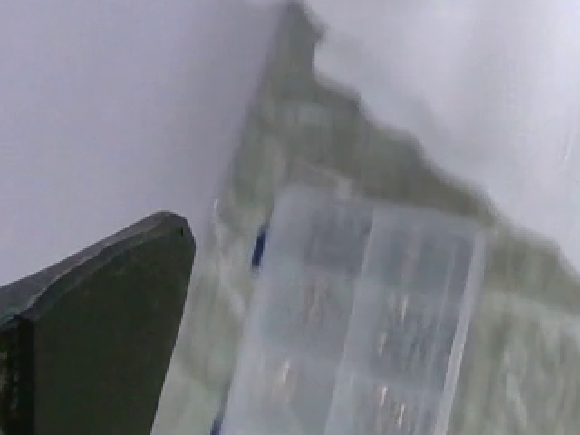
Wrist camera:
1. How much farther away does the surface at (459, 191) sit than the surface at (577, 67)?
Around 15.0 cm, I think.
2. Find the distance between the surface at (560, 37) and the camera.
I'd estimate 33.1 cm.
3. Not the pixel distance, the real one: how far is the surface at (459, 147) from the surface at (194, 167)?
Best guess: 24.5 cm.
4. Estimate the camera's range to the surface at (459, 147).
The camera is 34.9 cm from the surface at (459, 147).
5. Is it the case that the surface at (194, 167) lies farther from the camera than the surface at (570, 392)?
yes
